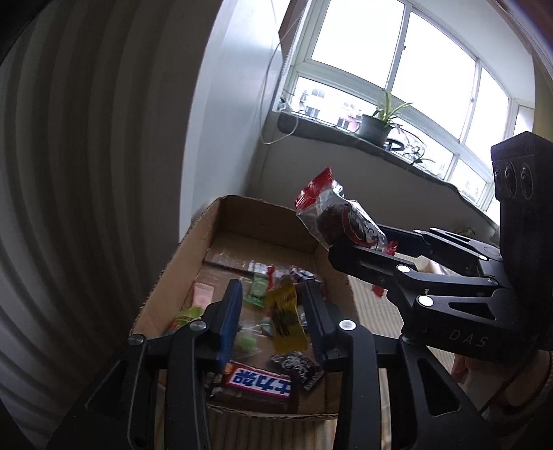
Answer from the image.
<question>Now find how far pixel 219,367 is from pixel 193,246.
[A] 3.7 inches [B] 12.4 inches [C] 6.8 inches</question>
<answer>[C]</answer>
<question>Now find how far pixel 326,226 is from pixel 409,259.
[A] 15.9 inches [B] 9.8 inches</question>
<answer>[A]</answer>
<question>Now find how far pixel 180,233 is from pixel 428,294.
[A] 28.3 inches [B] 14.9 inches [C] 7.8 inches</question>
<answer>[C]</answer>
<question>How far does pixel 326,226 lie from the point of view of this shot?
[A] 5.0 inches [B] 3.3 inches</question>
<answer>[A]</answer>
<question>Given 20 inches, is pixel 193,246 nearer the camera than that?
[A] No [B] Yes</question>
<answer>[B]</answer>
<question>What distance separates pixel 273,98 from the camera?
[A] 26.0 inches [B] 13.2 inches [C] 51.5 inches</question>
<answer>[A]</answer>
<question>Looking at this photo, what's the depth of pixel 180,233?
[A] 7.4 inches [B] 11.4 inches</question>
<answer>[A]</answer>
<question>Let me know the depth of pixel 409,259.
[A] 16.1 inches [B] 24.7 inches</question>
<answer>[A]</answer>
